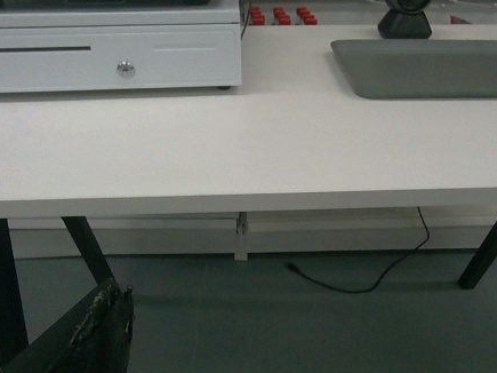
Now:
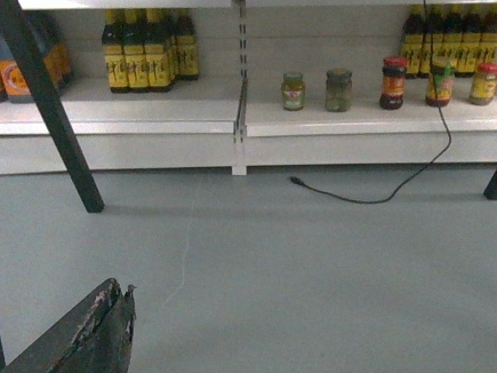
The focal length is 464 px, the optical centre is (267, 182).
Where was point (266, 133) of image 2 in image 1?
[265, 226]
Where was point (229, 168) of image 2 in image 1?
[232, 255]
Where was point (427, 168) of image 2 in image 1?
[410, 255]
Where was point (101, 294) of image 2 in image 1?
on the gripper
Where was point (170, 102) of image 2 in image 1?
hidden
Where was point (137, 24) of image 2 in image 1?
hidden
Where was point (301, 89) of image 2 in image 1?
hidden
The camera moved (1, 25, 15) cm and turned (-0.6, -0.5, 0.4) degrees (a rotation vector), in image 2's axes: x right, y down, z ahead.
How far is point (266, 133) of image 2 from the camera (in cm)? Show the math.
In image 1: (265, 226)
Lens distortion: small
Without the rotation = (265, 226) rotated by (0.6, 0.5, -0.4) degrees = (269, 221)
Disparity in y = 221 - 133 = 88 px
Pixels from centre = 221 - 182 = 39 px
Depth = (focal length * move down - pixels from centre * move ahead) / disparity = (464 * 25 - 39 * 15) / 88 = (11600 - 585) / 88 = 11015 / 88 = 125.2 cm
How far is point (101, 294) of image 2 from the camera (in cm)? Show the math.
In image 1: it moves with the camera, so can't triangulate
Depth ≈ 9.0 cm
